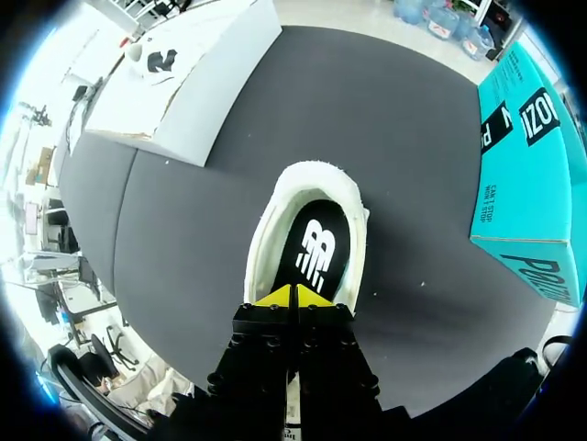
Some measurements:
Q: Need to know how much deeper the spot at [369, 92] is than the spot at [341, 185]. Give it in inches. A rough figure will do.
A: 4 inches
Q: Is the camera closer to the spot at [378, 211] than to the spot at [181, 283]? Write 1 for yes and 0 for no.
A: 1
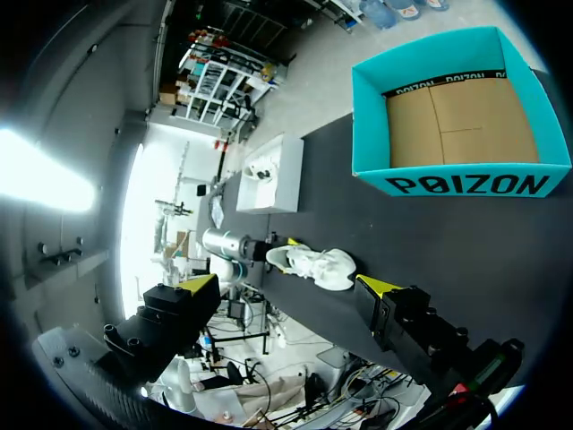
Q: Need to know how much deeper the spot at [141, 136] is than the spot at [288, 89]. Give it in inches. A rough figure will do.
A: 38 inches
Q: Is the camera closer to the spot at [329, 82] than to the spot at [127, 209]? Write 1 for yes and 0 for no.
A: 1
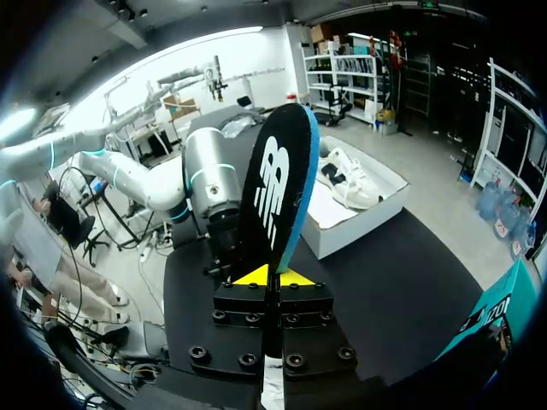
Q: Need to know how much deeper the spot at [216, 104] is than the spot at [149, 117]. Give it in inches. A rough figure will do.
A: 93 inches
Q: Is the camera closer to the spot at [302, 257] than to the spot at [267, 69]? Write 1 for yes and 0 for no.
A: 1
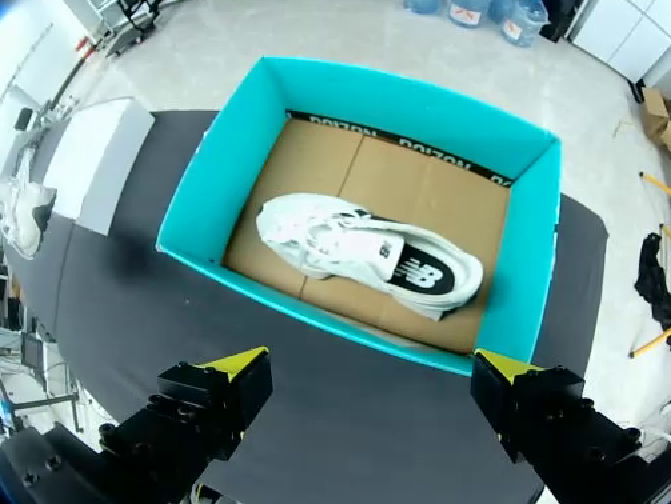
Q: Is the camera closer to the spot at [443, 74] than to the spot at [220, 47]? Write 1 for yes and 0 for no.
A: 1
